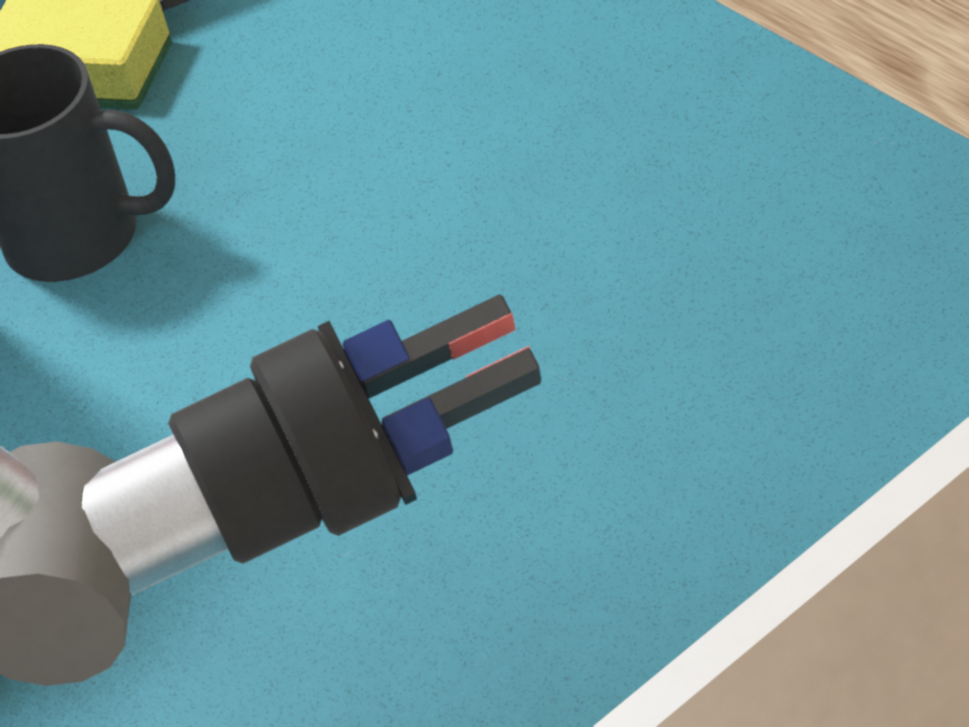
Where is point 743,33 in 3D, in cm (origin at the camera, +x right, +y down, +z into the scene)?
(13.6, -17.3, 212.4)

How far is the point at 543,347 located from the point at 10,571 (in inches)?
15.66

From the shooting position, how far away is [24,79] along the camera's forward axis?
208.1 cm

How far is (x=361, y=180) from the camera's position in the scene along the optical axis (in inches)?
82.60

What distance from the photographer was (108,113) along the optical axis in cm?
203.7

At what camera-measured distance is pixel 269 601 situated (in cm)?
189.6

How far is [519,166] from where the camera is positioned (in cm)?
208.2

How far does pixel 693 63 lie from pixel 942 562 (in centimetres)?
46.5

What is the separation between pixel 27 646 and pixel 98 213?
0.42m

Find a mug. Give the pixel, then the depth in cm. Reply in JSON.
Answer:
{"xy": [66, 168], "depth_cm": 203.9}

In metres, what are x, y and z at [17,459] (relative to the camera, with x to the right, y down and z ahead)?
(-0.198, 0.041, 1.712)

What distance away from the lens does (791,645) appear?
66.02 inches

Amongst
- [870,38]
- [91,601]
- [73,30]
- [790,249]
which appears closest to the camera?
[91,601]

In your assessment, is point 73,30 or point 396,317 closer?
point 396,317

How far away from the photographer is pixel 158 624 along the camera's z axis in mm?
1899

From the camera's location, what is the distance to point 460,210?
6.780 ft

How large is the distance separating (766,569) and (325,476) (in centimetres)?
26.0

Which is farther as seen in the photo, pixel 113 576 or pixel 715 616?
pixel 715 616
